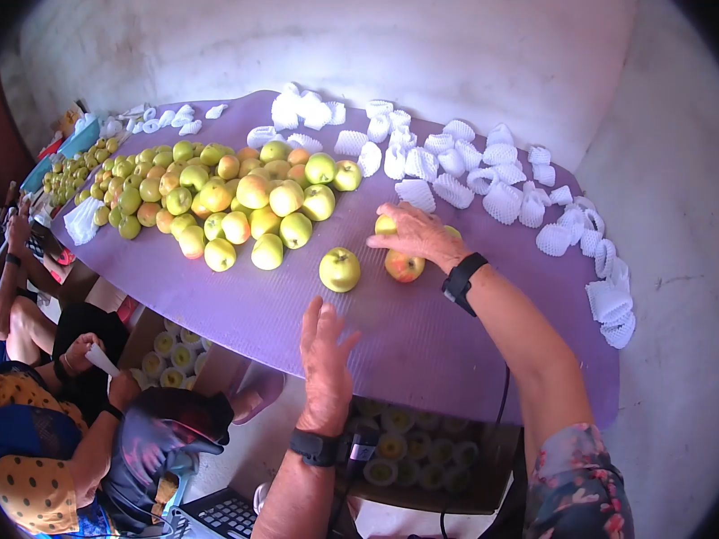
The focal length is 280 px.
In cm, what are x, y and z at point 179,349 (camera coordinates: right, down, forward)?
(-50.7, 22.2, 63.3)

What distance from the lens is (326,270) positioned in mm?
413

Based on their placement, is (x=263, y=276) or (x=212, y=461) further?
(x=212, y=461)

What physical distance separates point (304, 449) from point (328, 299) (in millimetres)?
243

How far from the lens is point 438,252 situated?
0.35 metres

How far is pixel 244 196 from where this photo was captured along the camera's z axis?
44.1 cm

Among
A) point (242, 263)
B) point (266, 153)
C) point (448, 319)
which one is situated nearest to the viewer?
point (448, 319)

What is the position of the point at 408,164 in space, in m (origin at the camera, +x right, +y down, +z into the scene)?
(0.107, -0.229, 0.567)

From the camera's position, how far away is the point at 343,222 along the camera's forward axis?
522 mm

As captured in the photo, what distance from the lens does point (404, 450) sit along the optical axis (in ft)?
1.84

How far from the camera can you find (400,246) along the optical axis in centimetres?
39.6

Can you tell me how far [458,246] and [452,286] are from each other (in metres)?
0.06

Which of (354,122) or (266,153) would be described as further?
(354,122)

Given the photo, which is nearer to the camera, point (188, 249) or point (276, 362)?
point (276, 362)

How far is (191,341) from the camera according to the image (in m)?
0.64

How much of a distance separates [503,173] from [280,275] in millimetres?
529

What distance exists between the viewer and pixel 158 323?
2.165 ft

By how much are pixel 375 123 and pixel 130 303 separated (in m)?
1.12

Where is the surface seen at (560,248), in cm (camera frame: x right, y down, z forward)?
(42.2, -4.9, 46.7)

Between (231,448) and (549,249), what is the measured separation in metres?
0.98

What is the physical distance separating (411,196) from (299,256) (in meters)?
0.24

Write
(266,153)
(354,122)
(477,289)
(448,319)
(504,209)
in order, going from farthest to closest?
1. (354,122)
2. (266,153)
3. (504,209)
4. (448,319)
5. (477,289)

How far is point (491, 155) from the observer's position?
576mm
